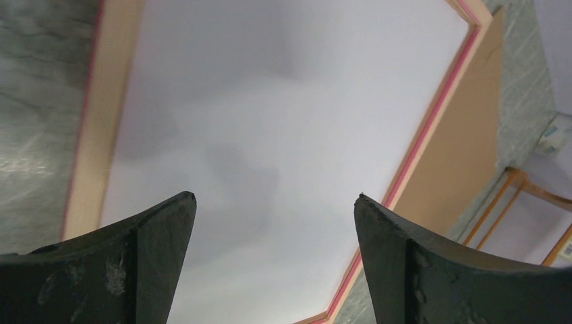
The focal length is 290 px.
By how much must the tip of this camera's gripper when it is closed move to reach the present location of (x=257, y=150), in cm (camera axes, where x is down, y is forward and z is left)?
(-2.8, 8.3, 1.6)

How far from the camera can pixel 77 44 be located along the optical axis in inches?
5.50

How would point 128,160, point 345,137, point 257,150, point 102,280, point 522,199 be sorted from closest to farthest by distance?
point 102,280
point 128,160
point 257,150
point 345,137
point 522,199

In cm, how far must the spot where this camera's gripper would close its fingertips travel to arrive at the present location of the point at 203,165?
8.2

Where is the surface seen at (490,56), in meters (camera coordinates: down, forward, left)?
(-0.145, 0.388, -0.277)

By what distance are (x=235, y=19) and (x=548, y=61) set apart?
62.7cm

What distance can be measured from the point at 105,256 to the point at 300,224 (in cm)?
24.6

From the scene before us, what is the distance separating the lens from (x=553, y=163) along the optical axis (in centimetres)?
80.2

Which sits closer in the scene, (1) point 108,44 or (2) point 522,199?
(1) point 108,44

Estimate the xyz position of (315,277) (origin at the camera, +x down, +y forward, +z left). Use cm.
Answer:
(14.8, 37.9, -3.9)

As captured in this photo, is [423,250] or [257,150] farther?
[257,150]

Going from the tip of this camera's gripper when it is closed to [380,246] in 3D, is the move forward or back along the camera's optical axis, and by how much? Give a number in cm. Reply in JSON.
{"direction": "back", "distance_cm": 4.0}

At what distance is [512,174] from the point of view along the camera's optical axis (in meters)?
0.673

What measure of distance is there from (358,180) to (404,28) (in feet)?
0.530

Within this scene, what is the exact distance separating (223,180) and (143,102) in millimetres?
83

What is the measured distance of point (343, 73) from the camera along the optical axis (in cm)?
24.8

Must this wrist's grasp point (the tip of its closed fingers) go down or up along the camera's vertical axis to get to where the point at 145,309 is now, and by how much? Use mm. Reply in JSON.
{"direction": "down", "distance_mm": 32}

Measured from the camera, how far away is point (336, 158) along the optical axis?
295 millimetres

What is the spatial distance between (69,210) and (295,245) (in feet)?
0.714

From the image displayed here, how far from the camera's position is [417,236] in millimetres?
89

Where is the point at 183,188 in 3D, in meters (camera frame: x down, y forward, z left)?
(0.018, 0.208, 0.073)

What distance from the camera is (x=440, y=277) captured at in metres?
0.067

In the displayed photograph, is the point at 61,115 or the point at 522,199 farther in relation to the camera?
the point at 522,199

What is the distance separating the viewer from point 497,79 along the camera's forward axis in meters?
0.435

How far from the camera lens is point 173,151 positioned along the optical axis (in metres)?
0.192

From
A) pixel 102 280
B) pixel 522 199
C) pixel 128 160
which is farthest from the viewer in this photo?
pixel 522 199

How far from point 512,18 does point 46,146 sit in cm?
51.6
